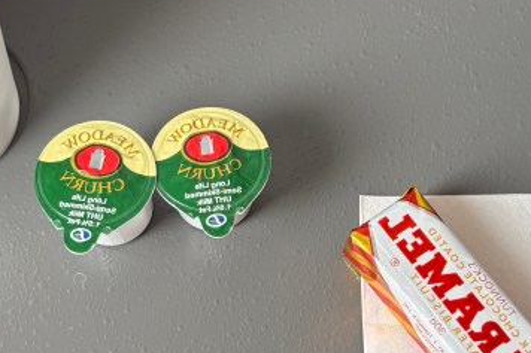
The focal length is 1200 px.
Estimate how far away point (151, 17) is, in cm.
45.3
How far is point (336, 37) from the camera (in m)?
0.45
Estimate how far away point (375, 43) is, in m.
0.45
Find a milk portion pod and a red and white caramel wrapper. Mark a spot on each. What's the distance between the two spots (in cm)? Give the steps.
Milk portion pod: pixel (96, 185), depth ≈ 39.7 cm
Red and white caramel wrapper: pixel (472, 332), depth ≈ 38.8 cm
Difference in the image plane ≈ 13.2 cm
Depth difference = 39.7 - 38.8 = 0.9 cm
Total distance = √(difference in the image plane² + depth difference²) = √(13.2² + 0.9²) = 13.2 cm
